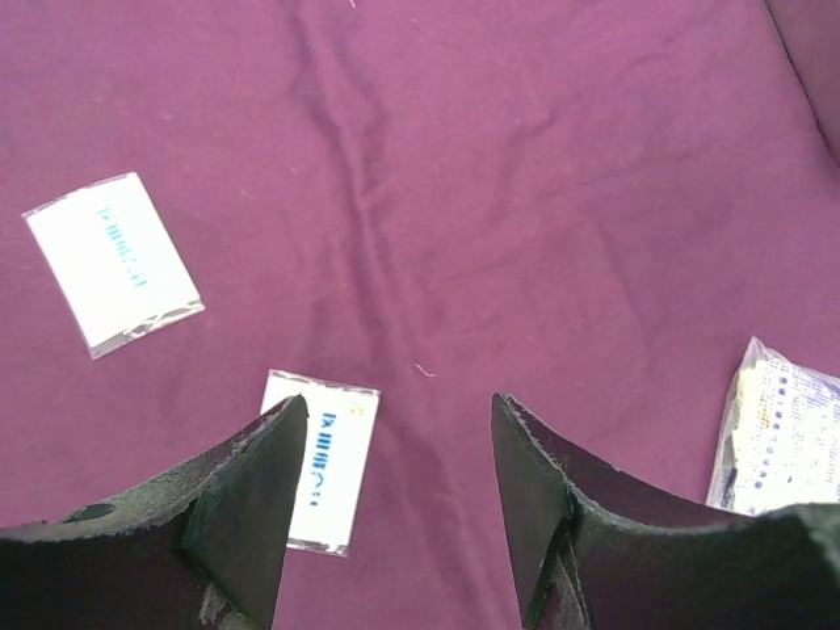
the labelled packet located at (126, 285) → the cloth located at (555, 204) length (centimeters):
21.2
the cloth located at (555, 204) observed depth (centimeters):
27.4
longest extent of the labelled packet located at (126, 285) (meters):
0.072
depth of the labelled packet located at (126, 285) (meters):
0.221
